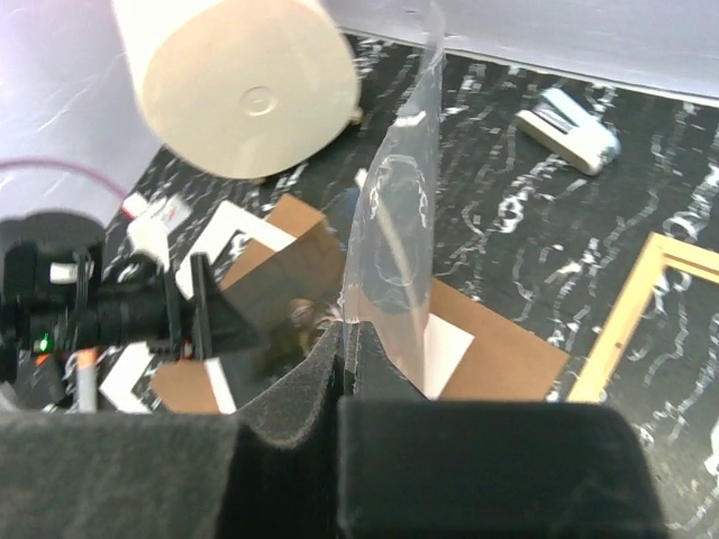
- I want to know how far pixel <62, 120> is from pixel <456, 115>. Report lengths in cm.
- 54.4 cm.
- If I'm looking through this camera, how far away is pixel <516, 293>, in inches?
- 19.0 in.
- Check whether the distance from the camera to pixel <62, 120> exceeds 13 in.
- Yes.
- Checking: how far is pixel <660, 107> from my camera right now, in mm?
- 492 mm.
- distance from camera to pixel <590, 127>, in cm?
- 48.4 cm.
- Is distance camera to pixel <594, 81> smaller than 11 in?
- No.
